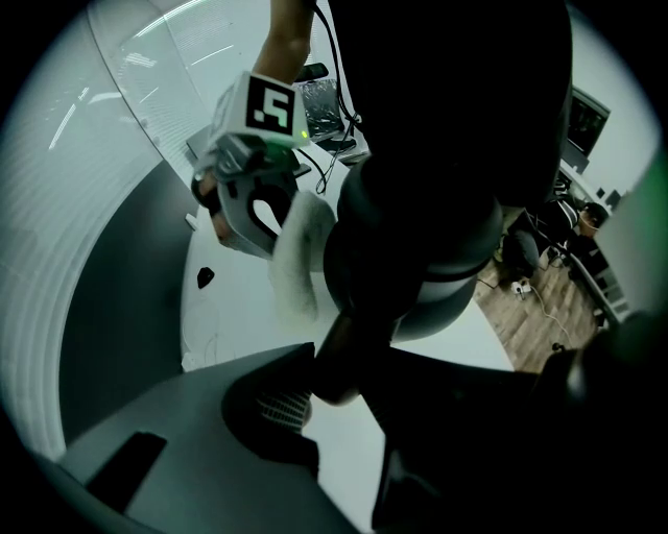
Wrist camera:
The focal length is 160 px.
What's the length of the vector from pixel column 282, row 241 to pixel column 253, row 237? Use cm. 3.3 centimeters
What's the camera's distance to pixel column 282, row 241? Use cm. 13.5 centimeters
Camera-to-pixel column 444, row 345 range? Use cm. 20.5 centimeters
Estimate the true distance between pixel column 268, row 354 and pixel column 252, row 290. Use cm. 26.4 centimeters
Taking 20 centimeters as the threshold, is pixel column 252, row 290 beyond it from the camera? Yes
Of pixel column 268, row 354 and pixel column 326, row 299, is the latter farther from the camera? Yes
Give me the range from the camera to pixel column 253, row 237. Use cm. 14.1 centimeters
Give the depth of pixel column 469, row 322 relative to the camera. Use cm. 21.3 centimeters
